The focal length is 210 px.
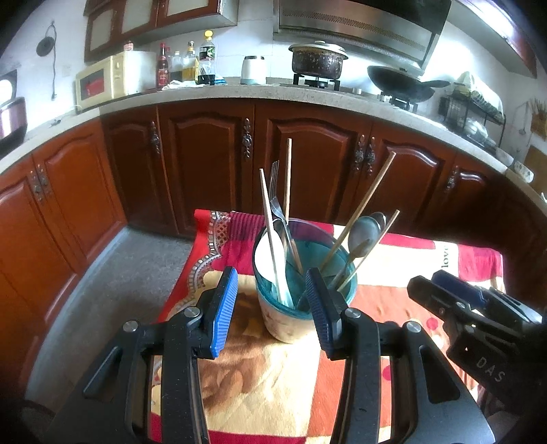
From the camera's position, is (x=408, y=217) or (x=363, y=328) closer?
(x=363, y=328)

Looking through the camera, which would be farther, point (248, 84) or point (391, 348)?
point (248, 84)

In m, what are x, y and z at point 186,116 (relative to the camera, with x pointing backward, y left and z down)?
(-0.674, 0.317, -0.404)

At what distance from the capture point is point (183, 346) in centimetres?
6.1

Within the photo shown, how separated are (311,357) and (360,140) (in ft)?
2.17

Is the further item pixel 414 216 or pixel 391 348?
pixel 414 216

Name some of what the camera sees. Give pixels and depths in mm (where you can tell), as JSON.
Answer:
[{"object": "pot", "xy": [317, 59], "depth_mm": 616}, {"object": "microwave", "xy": [105, 80]}, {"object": "metal fork", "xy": [272, 194]}, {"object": "round utensil holder", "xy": [291, 321], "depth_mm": 197}, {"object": "white spoon", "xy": [266, 256], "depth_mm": 214}, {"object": "patterned cloth", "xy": [273, 375], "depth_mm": 226}]

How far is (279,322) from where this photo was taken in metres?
0.21

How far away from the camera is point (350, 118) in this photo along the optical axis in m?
0.60

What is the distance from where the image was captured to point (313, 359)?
0.25 metres

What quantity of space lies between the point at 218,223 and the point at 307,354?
28.9 cm

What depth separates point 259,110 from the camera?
24.91 inches

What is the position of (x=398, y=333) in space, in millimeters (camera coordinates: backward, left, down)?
(-69, -55, 47)

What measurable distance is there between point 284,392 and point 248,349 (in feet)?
0.27

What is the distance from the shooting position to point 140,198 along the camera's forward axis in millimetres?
951

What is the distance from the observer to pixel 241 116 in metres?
0.66

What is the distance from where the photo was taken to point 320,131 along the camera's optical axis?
0.65m

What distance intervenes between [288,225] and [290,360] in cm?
18.7
